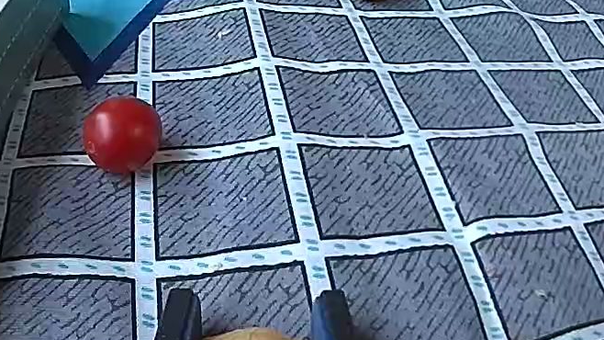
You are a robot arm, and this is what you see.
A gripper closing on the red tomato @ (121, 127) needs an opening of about 2 centimeters.
